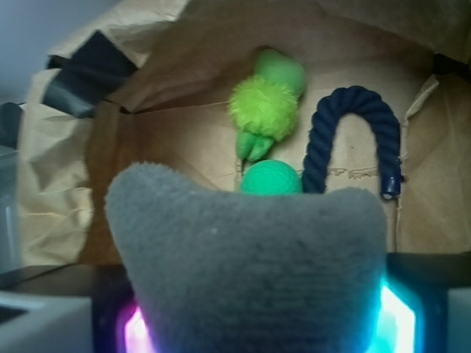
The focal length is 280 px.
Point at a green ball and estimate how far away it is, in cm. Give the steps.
Location: (270, 180)
Edge pixels: (243, 177), (299, 177)
Size in pixels = 299 - 243 = 56 px
True size ≈ 3.6 cm
Distance from the camera = focal length · true size / size in pixels = 280 · 3.6 / 56 = 18.0 cm
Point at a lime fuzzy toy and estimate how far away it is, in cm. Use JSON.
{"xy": [262, 107], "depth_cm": 17.4}
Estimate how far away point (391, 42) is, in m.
0.188
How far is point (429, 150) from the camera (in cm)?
19.2
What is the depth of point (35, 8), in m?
0.230
